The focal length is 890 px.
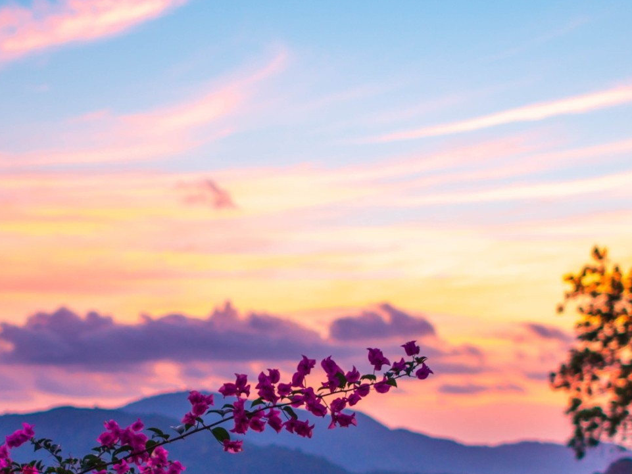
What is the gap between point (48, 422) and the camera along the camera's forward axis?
37.7 m

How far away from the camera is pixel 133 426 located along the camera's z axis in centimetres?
280

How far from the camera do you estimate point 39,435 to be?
10.4 ft

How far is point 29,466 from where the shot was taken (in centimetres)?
299

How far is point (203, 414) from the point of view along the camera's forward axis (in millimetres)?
2744
